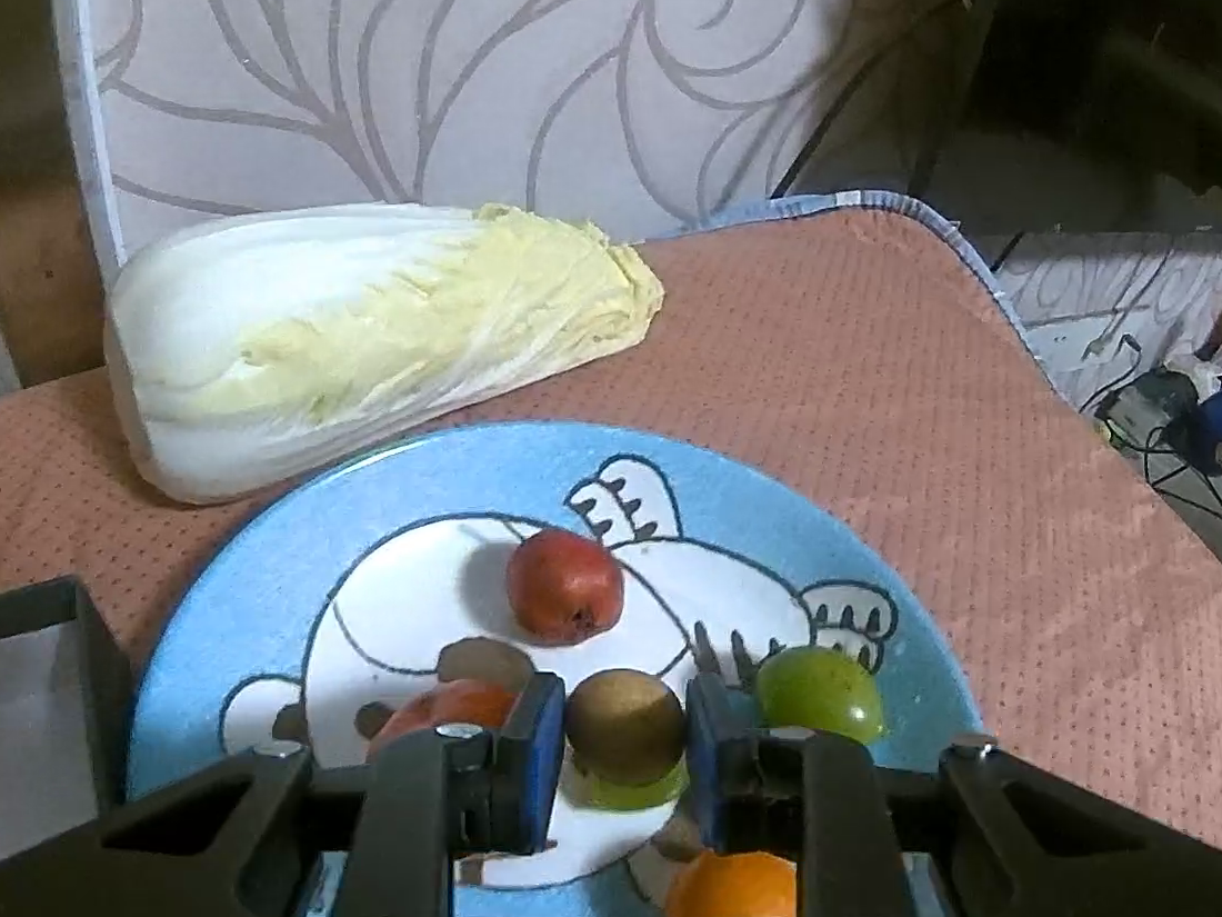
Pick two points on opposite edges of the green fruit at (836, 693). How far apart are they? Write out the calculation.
Physical size ~ 3.1 cm
Edge pixels: (755, 679), (881, 702)
Apparent size = sqrt((881 - 755)**2 + (702 - 679)**2) = 128 px
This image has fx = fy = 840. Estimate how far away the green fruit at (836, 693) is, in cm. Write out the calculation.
Depth = focal length * physical size / apparent size = 840 * 3.1 / 128 = 20.3 cm
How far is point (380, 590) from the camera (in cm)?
21.8
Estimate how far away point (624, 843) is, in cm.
18.5
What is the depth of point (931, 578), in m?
0.26
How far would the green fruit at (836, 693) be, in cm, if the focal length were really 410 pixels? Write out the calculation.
Depth = focal length * physical size / apparent size = 410 * 3.1 / 128 = 9.9 cm
